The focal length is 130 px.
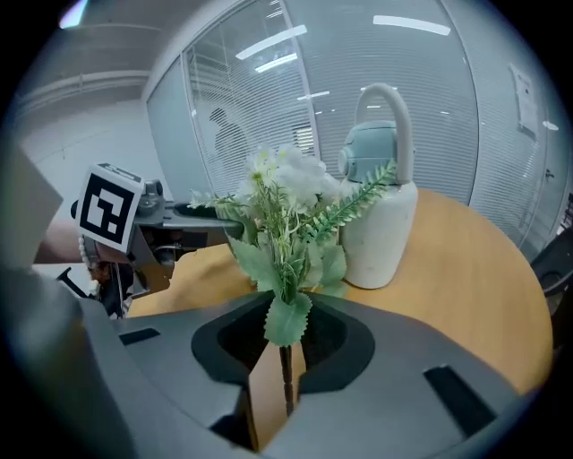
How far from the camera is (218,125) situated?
883mm

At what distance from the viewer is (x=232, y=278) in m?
0.213

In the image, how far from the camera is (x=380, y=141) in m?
0.088

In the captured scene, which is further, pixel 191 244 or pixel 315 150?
pixel 315 150

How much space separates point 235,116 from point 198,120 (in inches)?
18.07

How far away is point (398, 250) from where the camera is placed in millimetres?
123

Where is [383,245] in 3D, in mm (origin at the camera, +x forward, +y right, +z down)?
(119, 97, 19)

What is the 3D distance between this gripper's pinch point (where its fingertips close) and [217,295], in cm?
13.9

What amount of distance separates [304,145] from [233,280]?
2.770 feet

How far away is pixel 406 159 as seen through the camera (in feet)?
0.258

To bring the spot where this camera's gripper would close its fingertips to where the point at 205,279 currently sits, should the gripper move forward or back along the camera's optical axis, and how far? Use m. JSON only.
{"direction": "forward", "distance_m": 0.112}

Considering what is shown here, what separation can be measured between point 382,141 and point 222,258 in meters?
0.311

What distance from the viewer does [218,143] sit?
0.977 metres

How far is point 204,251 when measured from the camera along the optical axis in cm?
30.2

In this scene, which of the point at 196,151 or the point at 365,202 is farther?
the point at 196,151

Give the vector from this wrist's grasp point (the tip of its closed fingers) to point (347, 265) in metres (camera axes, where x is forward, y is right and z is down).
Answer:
(0.050, 0.082, -0.005)

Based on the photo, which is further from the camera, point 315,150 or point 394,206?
point 315,150

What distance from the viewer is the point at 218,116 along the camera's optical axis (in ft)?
2.770

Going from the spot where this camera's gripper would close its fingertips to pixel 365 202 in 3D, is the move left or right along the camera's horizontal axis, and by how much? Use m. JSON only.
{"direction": "right", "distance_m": 0.078}

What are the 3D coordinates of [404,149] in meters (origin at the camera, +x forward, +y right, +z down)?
(0.076, 0.089, -0.059)

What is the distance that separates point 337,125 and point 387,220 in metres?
0.803

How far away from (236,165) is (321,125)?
28.31 inches

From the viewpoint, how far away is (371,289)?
149 millimetres

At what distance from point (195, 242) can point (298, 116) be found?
0.895 m

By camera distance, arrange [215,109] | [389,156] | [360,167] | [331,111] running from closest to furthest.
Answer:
[389,156], [360,167], [331,111], [215,109]

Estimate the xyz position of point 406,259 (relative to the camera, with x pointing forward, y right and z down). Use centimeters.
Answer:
(17.0, 18.9, 5.2)

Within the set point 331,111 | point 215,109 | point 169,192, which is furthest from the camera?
point 169,192
